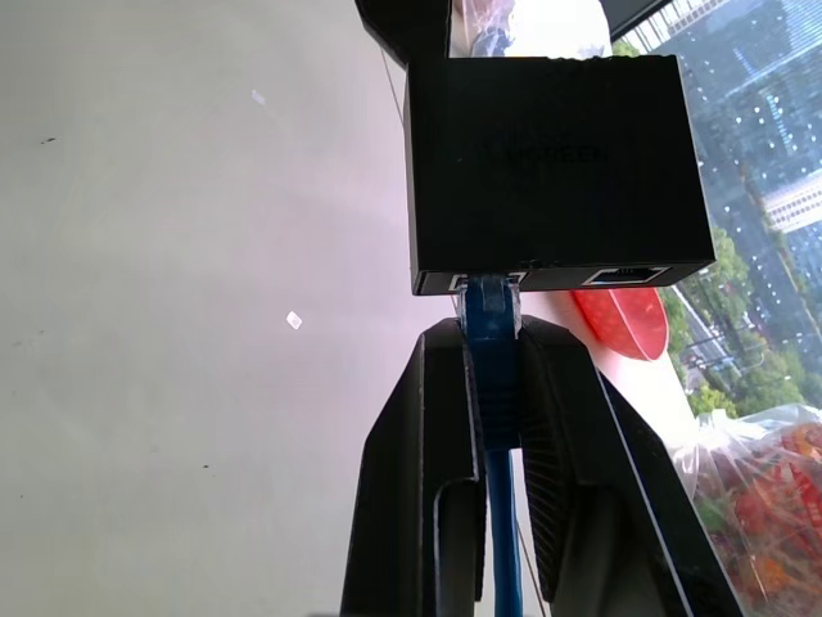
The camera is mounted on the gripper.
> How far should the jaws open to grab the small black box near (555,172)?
5.4 centimeters
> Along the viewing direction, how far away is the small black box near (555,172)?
9.3 centimeters
